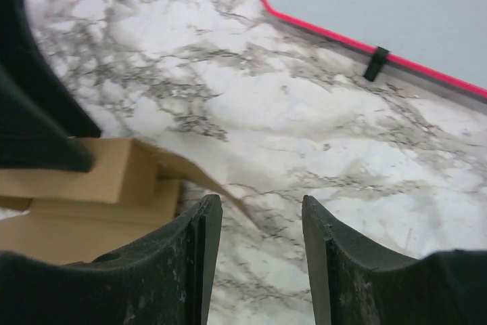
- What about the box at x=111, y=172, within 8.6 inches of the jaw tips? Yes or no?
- Yes
